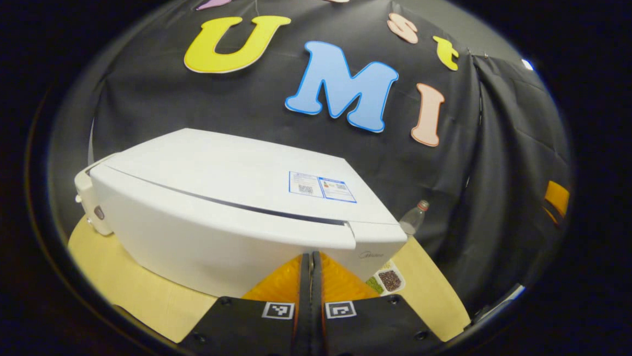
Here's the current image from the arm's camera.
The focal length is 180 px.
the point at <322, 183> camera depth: 0.244 m
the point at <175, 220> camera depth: 0.109 m
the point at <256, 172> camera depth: 0.217 m
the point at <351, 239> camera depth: 0.150 m
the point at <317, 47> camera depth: 0.437 m
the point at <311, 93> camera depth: 0.508 m
